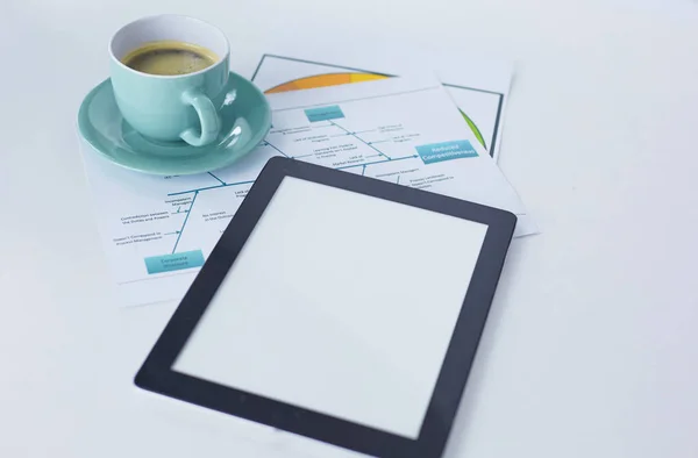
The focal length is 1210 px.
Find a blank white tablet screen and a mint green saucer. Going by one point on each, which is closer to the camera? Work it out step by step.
Blank white tablet screen: at (339, 307), depth ≈ 79.2 cm
Mint green saucer: at (176, 156), depth ≈ 89.0 cm
Depths: 79.2 < 89.0
Closer to the camera: blank white tablet screen
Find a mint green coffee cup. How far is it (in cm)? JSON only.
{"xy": [175, 91], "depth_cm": 86.6}
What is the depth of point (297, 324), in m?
0.780
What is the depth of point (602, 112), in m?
0.993
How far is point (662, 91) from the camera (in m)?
1.018
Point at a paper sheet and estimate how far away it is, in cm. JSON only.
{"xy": [299, 133], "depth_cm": 93.8}
